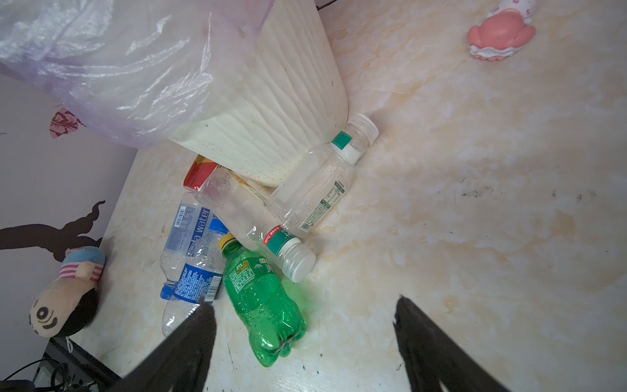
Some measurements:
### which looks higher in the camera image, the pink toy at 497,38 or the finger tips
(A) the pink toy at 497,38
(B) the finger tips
A

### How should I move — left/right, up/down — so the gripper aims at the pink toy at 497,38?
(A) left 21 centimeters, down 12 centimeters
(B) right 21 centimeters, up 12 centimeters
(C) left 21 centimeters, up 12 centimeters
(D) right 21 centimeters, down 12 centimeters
B

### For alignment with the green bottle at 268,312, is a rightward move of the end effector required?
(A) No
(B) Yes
A

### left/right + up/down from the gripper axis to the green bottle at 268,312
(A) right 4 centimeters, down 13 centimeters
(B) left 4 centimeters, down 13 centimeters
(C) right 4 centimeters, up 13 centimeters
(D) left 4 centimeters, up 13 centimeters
B

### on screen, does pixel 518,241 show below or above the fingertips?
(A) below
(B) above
B

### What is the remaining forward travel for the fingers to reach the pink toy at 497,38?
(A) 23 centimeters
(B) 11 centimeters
A

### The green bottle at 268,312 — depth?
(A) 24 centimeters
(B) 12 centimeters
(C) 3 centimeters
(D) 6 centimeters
A

